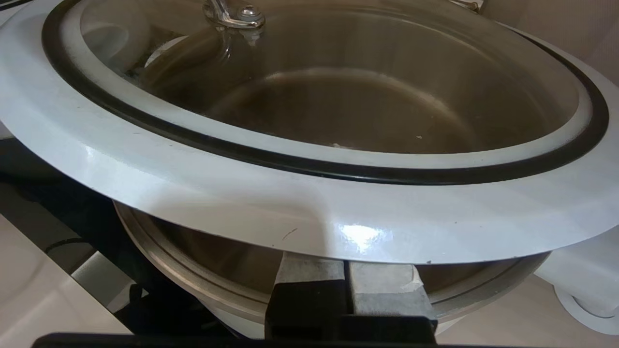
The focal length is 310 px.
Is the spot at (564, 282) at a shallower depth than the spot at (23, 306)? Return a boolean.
True
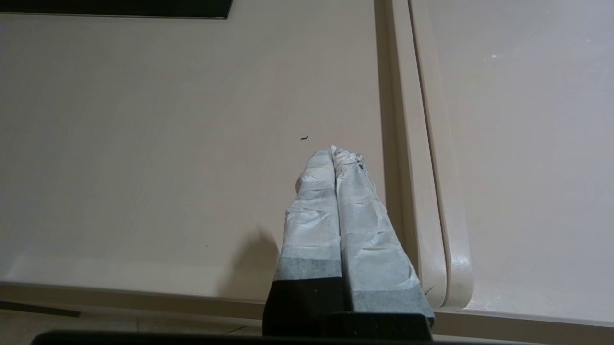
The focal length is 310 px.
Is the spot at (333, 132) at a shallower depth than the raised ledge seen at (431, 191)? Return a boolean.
False
